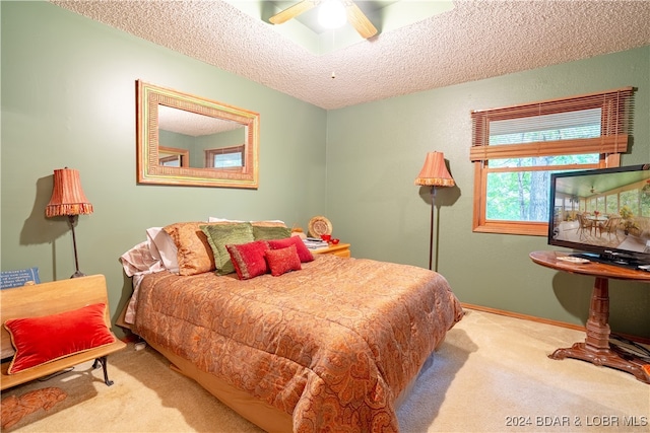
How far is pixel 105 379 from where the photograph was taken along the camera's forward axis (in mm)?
1977

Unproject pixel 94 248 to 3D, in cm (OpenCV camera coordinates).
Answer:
(-181, 26, 239)

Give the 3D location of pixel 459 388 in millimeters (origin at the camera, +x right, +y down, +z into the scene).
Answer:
(881, 1131, 1984)

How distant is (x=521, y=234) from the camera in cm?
320

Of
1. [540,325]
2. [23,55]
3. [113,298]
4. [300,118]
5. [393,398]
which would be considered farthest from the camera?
[300,118]

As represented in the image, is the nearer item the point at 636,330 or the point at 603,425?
the point at 603,425

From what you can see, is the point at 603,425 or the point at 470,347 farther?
the point at 470,347

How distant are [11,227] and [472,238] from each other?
4083 millimetres

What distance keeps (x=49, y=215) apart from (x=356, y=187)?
10.7ft

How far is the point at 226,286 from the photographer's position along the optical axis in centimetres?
200

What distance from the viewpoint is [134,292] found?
2.41m

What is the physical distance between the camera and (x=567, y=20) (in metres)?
2.25

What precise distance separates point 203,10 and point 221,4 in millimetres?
168

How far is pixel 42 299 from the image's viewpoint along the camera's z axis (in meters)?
1.86

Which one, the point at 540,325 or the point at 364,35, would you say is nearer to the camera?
the point at 364,35

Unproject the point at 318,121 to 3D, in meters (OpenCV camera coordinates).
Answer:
(-0.10, -1.40, 4.43)

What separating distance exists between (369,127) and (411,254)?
1810 mm

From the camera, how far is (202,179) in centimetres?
305

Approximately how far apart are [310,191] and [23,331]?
3.22 m

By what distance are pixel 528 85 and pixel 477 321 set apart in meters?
2.49

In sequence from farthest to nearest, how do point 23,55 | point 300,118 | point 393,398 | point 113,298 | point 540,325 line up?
point 300,118, point 540,325, point 113,298, point 23,55, point 393,398

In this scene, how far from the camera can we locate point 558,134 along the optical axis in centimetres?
304

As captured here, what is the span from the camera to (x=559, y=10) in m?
2.14
